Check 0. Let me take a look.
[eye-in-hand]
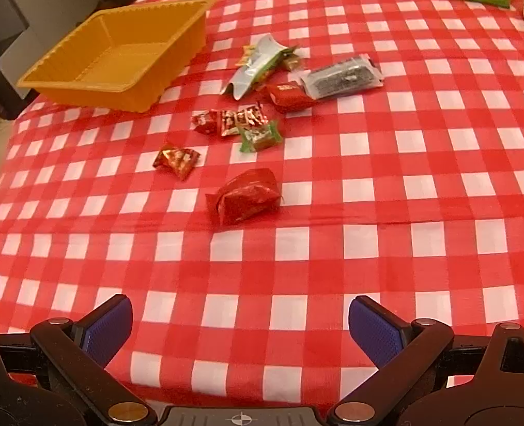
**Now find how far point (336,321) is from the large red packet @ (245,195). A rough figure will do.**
about 0.12 metres

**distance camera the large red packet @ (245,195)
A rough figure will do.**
about 0.32 metres

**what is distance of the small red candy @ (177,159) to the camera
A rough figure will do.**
about 0.38 metres

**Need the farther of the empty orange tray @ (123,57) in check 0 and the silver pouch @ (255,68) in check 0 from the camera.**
the empty orange tray

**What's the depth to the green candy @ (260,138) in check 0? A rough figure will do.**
about 0.37 metres

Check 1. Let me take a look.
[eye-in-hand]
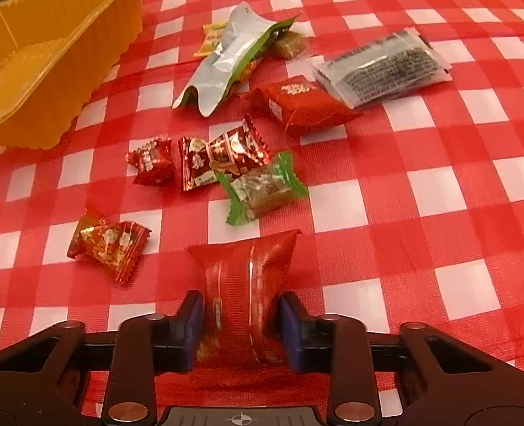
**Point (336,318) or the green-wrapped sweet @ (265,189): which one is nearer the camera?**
point (336,318)

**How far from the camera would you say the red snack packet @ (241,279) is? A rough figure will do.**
about 0.13 metres

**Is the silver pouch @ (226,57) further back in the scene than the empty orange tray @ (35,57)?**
no

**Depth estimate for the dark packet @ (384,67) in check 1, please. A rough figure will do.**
about 0.21 metres

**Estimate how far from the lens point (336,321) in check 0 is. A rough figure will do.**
about 0.27 metres

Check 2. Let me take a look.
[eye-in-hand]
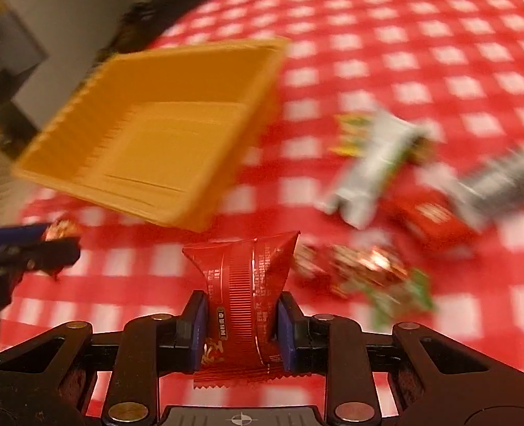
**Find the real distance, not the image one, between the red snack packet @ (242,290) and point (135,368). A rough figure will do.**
about 0.06 metres

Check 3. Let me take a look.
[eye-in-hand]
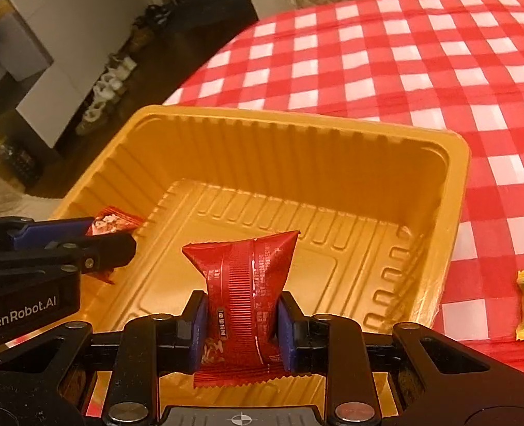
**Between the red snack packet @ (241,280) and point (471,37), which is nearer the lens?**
the red snack packet @ (241,280)

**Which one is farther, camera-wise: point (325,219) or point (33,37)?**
point (33,37)

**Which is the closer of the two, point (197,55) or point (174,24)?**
point (197,55)

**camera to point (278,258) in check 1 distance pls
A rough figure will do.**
about 0.13 metres

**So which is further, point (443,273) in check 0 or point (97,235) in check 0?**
point (97,235) in check 0

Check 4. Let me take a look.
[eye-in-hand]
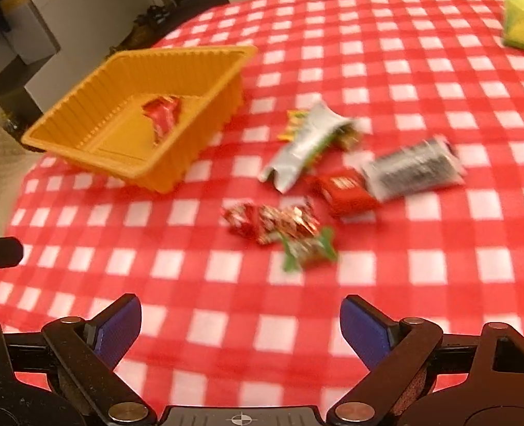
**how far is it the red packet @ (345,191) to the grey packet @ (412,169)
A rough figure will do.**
about 0.06 metres

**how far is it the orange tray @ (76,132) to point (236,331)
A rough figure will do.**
about 0.39 metres

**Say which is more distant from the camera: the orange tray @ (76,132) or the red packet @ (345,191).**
the orange tray

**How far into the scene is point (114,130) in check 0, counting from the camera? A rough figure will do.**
about 0.45 metres

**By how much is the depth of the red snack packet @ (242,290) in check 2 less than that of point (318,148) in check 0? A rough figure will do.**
0.24 metres

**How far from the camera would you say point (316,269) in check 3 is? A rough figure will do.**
about 0.25 metres

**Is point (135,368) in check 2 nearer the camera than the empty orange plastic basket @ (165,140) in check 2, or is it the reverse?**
point (135,368) in check 2

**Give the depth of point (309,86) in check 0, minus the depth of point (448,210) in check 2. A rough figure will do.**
0.15 metres

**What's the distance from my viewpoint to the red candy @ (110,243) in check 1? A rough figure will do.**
about 0.19 metres

